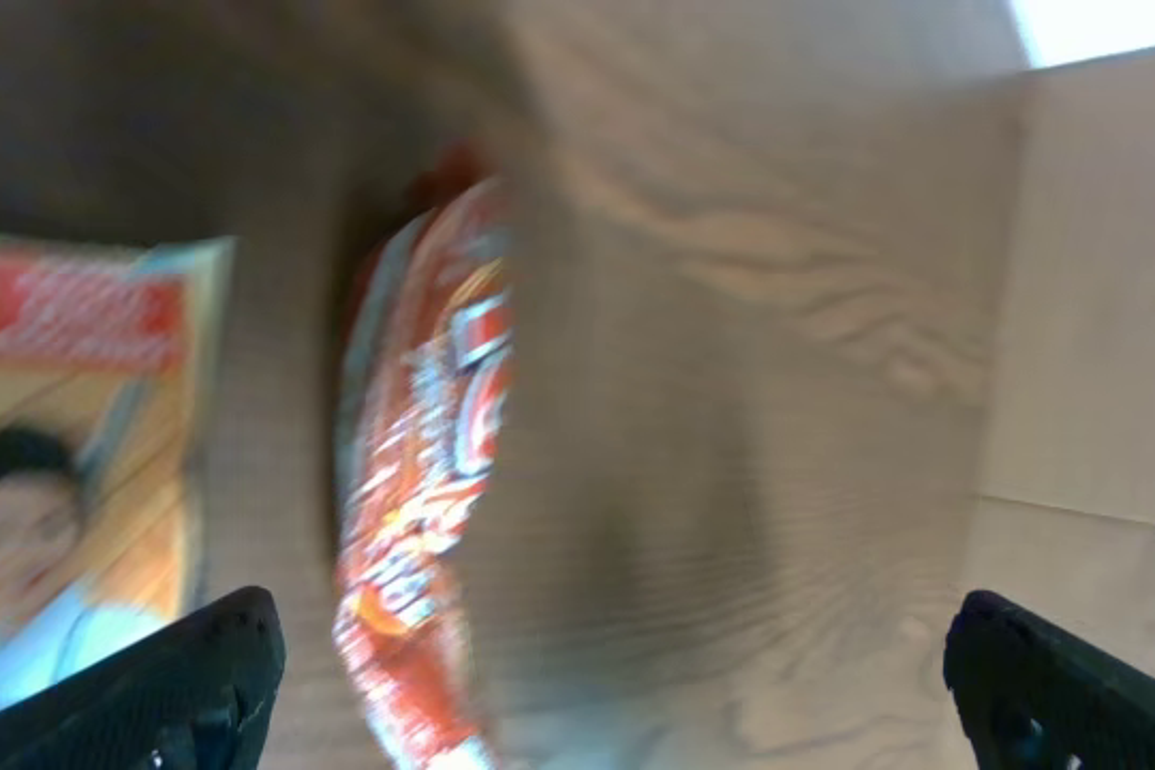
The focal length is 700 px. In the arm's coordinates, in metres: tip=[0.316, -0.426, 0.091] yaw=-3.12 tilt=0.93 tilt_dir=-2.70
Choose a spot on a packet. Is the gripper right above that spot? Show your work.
Packet: pixel (424, 448)
Where the gripper would land: (277, 499)
Error right in the picture ≈ 0.018 m
Error up in the picture ≈ 0.013 m
Picture right, in the arm's axes = (cos(yaw), sin(yaw)) = (cos(-3.12), sin(-3.12)) = (-1.000, -0.022)
Picture up, in the arm's axes = (-sin(yaw), cos(yaw)) = (0.022, -1.000)
Move = error right · picture right + error up · picture up = 0.018 · (-1.000, -0.022) + 0.013 · (0.022, -1.000) = (-0.018, -0.013) m
Goal = tip + move = (0.316, -0.426) + (-0.018, -0.013) = (0.298, -0.439) m
Length of the move = √((-0.018)² + (-0.013)²) = 0.022 m
Lined up (within 0.02 m)? 0.022 ≥ 0.02, so no
